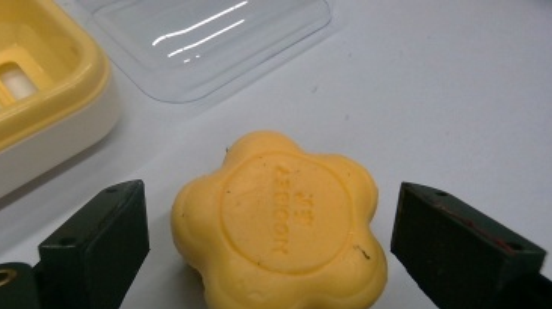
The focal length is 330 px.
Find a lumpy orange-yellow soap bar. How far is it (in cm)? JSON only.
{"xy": [275, 238], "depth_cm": 8.6}
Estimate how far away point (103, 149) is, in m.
0.140
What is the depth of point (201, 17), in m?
0.190
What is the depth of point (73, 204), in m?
0.126
